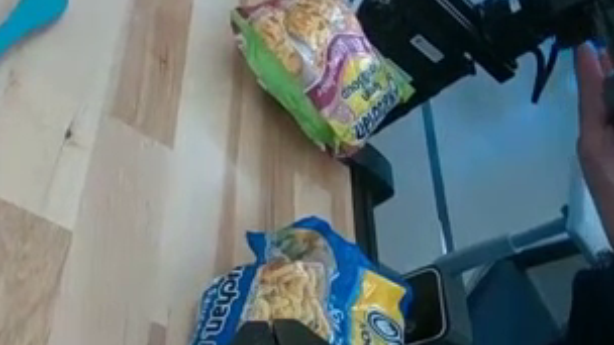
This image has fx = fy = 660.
Along the viewing direction, how far away is the spot at pixel x=473, y=146?
[A] 0.661m
[B] 3.171m
[C] 0.302m
[D] 1.448m
[B]
Depth of the spot at pixel x=324, y=164 from the viewer?
[A] 0.292m
[B] 0.441m
[C] 0.665m
[B]
Which is more close to camera, the spot at pixel x=112, y=249 or the spot at pixel x=509, y=138?
[A] the spot at pixel x=509, y=138
[B] the spot at pixel x=112, y=249
[B]
Distance between the spot at pixel x=509, y=138 and the spot at pixel x=85, y=255 please
[A] 1.352m
[B] 3.496m
[C] 2.174m
[D] 5.622m
[B]
